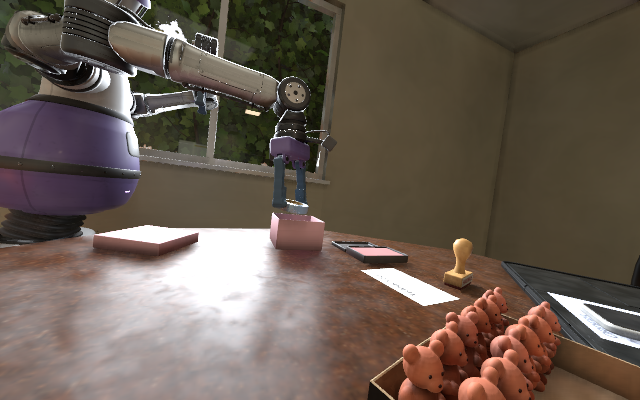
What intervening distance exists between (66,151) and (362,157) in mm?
1540

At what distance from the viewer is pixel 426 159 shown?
2.044 metres

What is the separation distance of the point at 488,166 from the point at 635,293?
2296mm

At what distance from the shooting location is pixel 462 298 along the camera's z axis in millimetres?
338

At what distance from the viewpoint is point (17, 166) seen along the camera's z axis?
580mm

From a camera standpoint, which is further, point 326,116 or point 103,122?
point 326,116

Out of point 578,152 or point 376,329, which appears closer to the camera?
point 376,329

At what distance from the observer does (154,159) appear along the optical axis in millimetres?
1255

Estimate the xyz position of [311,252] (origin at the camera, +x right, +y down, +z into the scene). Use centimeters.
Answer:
(-1.7, 10.8, 48.8)

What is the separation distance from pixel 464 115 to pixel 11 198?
9.017 ft

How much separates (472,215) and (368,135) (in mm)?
1416

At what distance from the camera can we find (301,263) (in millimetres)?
409

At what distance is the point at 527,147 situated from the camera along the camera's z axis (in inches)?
87.04

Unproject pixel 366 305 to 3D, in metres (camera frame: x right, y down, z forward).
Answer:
(0.055, 0.125, 0.281)

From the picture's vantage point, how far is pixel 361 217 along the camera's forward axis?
6.013 feet

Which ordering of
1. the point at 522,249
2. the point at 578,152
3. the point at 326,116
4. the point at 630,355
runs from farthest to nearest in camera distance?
the point at 522,249
the point at 578,152
the point at 326,116
the point at 630,355

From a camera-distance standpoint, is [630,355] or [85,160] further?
[85,160]

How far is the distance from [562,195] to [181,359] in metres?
2.761

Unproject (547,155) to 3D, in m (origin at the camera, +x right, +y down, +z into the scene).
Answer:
(1.984, -0.388, 2.070)

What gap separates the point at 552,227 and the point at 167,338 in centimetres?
275.6

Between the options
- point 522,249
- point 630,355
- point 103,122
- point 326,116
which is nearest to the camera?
point 630,355

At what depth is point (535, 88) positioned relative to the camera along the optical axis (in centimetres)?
219.6

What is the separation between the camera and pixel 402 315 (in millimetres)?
267
